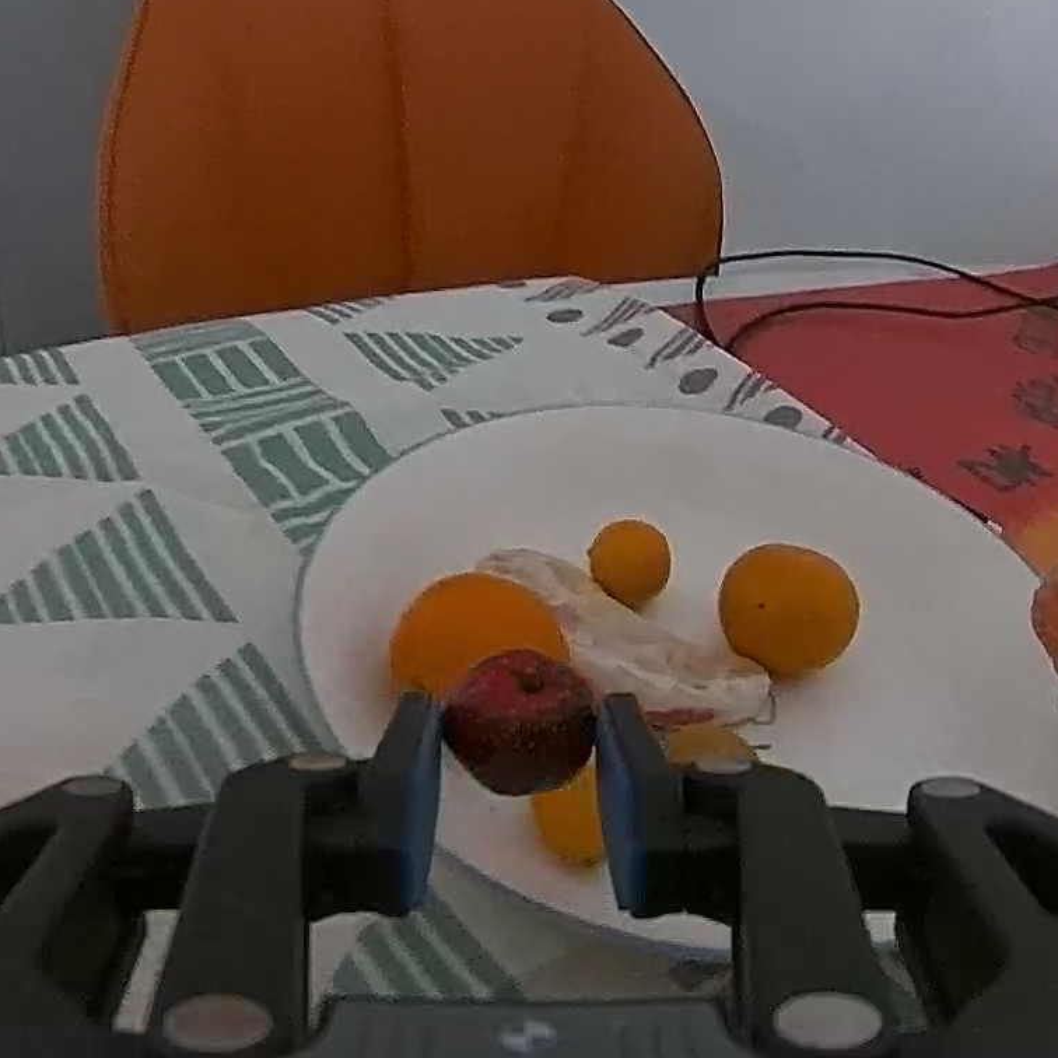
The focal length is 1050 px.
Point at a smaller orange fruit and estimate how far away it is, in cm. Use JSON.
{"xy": [627, 560], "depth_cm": 29.4}
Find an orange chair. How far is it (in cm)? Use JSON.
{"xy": [403, 133], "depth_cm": 73.5}
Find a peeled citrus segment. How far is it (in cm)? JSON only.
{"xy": [634, 637], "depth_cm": 26.8}
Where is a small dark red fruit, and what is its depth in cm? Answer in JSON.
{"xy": [518, 721], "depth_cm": 13.3}
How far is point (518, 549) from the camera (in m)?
0.30
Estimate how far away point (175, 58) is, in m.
0.59
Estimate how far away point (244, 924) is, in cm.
7.1
